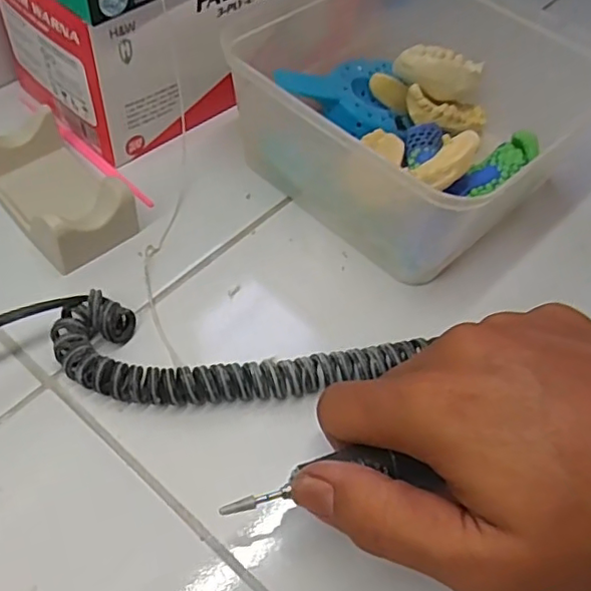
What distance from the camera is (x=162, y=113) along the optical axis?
1.127 ft

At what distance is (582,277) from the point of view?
1.095 feet

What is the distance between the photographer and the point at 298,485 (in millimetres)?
207

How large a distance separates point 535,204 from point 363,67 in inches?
5.11

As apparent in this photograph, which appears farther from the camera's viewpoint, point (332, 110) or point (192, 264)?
point (332, 110)

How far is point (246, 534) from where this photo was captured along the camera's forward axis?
23.5 cm

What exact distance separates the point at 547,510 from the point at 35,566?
7.08 inches

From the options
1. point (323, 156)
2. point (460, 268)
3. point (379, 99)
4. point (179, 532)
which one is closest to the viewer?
point (179, 532)

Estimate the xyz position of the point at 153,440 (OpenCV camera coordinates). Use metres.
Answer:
(-0.061, 0.062, 0.255)

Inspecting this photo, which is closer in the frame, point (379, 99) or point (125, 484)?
point (125, 484)

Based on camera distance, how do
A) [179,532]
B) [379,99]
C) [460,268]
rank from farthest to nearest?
[379,99], [460,268], [179,532]

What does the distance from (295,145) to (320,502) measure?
0.584 ft

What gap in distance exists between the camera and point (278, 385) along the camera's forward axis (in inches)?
10.27

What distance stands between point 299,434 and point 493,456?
9.7 centimetres

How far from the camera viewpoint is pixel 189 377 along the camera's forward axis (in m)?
0.26

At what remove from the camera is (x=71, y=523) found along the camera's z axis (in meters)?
0.23

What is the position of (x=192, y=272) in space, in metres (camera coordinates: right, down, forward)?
(-0.053, -0.012, 0.311)

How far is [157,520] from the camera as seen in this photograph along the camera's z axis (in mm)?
235

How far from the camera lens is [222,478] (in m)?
0.25

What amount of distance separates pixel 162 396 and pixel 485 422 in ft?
0.44

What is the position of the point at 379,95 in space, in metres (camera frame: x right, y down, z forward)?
(0.050, -0.119, 0.372)

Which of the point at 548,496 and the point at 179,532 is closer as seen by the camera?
the point at 548,496

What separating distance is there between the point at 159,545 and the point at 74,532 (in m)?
0.03
